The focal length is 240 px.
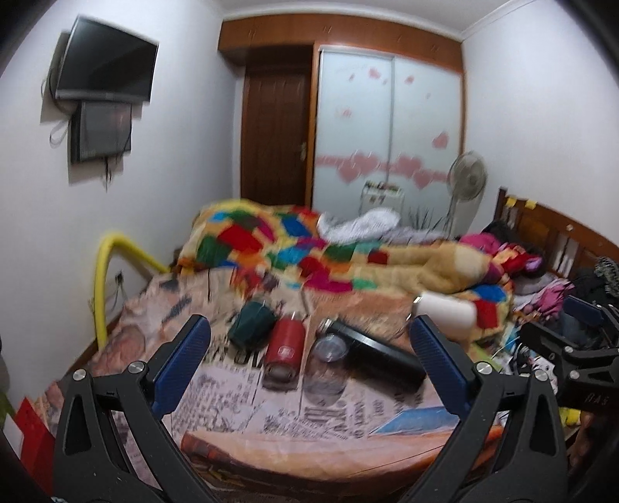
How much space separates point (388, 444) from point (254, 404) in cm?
21.0

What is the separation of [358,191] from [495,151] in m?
1.362

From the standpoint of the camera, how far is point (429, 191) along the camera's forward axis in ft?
6.878

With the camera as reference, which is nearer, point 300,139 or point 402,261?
point 402,261

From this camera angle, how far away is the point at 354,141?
2.022 metres

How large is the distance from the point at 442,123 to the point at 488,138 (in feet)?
1.715

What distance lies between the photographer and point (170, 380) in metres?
0.067

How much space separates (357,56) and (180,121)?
1.692 metres

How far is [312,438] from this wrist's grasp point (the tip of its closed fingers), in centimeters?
26.1

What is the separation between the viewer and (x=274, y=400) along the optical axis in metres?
0.314

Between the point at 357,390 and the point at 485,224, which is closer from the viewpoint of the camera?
the point at 357,390

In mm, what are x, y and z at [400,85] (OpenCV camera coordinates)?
(860, -1549, 1730)

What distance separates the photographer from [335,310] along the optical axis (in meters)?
0.638

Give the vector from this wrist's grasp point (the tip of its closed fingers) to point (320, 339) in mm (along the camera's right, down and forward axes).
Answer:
(16, 99, 209)

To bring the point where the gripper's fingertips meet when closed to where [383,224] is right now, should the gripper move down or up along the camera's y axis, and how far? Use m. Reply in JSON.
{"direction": "up", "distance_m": 0.150}

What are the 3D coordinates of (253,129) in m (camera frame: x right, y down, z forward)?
(-0.678, -1.453, 2.567)

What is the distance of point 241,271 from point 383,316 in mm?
434

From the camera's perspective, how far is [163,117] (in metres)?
1.253

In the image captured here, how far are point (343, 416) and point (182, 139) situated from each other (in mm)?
2021

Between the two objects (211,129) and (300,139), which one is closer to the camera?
(211,129)

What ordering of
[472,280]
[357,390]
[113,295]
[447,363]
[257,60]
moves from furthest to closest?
[257,60] → [113,295] → [472,280] → [357,390] → [447,363]

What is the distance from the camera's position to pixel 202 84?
5.329 ft

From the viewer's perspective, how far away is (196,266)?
846 millimetres

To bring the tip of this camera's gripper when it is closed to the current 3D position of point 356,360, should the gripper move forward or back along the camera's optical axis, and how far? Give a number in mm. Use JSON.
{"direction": "forward", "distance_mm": 225}

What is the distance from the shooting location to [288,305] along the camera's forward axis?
2.119ft

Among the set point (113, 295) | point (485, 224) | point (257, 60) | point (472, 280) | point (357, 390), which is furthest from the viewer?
point (257, 60)

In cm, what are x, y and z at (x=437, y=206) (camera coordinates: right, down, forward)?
(128.8, -43.2, 213.4)
